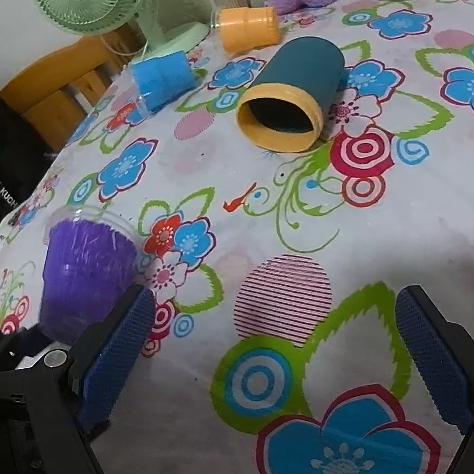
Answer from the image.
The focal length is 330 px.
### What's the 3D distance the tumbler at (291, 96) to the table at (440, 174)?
approx. 114 mm

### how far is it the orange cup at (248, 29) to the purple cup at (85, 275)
approx. 349 mm

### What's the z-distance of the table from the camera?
approx. 199 mm

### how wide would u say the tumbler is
approx. 63 mm

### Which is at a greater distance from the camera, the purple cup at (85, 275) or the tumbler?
the tumbler

